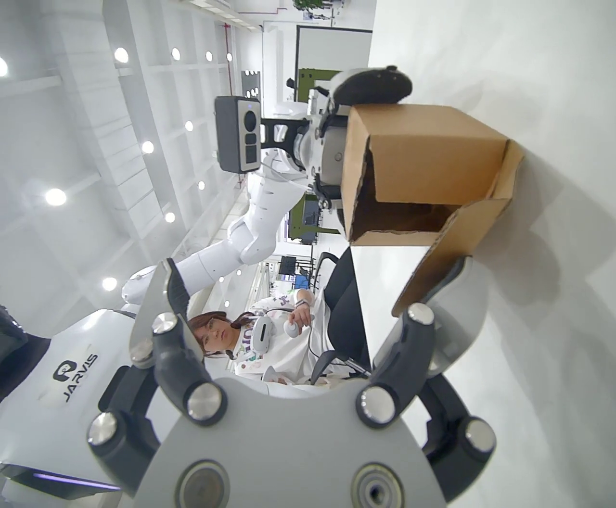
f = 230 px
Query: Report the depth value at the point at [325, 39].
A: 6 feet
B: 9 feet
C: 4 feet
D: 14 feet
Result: C
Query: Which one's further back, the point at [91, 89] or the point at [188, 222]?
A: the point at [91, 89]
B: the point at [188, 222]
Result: B
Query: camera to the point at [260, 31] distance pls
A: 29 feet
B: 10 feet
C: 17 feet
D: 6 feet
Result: C
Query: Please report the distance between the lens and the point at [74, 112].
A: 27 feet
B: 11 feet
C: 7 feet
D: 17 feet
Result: B
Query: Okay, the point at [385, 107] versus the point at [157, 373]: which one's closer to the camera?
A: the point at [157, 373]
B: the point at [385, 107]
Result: A
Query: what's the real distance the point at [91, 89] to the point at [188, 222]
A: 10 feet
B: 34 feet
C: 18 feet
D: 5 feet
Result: A
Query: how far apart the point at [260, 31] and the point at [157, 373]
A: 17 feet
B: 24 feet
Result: B
